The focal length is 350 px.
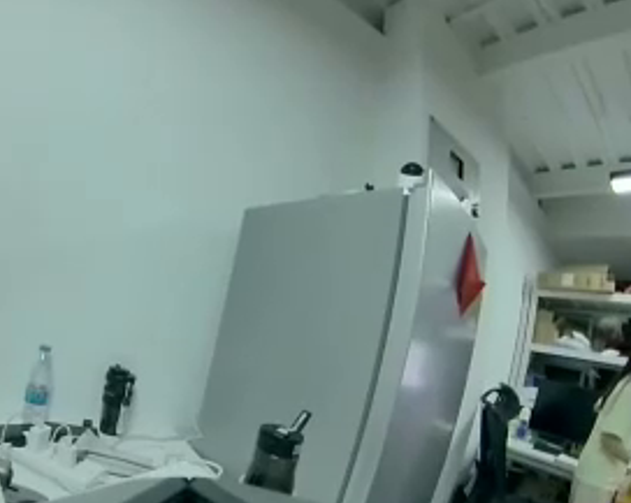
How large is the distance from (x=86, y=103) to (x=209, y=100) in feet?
1.316

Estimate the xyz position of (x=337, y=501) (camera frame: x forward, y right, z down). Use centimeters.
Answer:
(60.0, 7.2, 47.7)

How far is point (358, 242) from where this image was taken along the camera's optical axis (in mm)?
776

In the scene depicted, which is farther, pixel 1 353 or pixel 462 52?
pixel 462 52

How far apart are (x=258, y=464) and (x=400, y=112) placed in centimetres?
153.6

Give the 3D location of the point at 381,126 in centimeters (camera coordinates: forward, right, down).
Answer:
(165.5, 31.4, -56.6)

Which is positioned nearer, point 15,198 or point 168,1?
point 15,198

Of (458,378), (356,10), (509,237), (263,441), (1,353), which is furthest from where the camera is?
(509,237)

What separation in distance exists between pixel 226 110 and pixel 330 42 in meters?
0.691

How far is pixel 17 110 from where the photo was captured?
27.73 inches

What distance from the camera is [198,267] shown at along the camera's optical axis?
1.037 metres

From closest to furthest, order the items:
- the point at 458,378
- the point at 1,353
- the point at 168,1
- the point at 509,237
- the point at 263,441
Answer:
the point at 263,441 < the point at 1,353 < the point at 458,378 < the point at 168,1 < the point at 509,237

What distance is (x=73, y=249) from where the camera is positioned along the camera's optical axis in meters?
0.788

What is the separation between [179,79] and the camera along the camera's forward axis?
104.0cm

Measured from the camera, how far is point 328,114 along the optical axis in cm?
146.1

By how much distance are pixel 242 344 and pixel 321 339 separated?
0.827 ft

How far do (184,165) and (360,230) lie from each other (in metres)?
0.593

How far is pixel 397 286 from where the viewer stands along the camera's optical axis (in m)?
0.694

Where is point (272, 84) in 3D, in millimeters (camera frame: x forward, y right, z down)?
(1284, -132, -625)

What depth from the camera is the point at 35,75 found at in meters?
0.741

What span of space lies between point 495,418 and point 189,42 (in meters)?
2.156

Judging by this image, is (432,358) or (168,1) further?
(168,1)

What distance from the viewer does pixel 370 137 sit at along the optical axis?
1.625 m
